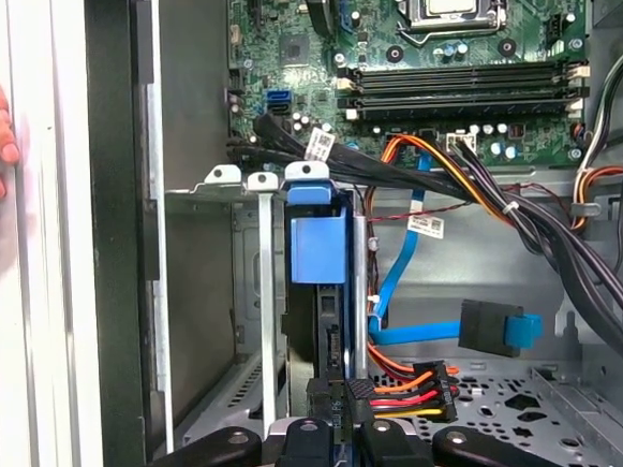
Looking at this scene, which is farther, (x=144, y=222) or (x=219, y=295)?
(x=219, y=295)

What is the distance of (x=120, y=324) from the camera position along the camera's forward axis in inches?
6.45

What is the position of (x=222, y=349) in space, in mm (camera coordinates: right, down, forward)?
(-61, 79, 291)

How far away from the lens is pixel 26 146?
1.184 feet

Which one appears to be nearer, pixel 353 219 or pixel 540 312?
pixel 353 219

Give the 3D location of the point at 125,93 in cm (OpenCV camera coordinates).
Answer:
(-7.0, -5.3, 15.9)

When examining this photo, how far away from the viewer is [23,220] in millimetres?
365

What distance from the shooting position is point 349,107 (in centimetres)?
28.6

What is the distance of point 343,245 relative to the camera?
0.552 feet

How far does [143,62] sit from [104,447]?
152 millimetres

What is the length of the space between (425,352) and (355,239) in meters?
0.184

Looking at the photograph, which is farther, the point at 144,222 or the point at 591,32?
the point at 591,32

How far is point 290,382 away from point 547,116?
0.807 feet

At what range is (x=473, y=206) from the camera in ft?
1.027

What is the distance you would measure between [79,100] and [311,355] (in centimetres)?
30.8

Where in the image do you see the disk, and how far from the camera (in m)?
(315, 319), 0.176 m

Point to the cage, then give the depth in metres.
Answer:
[222, 176], 0.172 metres

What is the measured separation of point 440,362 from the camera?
7.17 inches

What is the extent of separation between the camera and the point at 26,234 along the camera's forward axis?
0.365 meters
